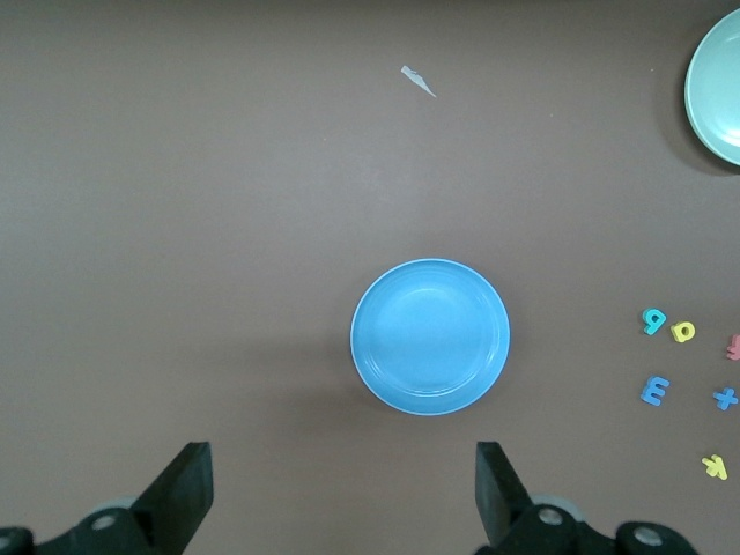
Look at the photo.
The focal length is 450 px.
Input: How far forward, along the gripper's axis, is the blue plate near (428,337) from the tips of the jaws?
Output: 40.5 cm
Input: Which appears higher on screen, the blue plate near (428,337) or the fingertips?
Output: The blue plate near (428,337)
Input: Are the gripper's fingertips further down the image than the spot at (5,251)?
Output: Yes
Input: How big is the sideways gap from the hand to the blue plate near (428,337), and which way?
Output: Right 7.9 cm
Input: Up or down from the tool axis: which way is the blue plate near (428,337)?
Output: Down
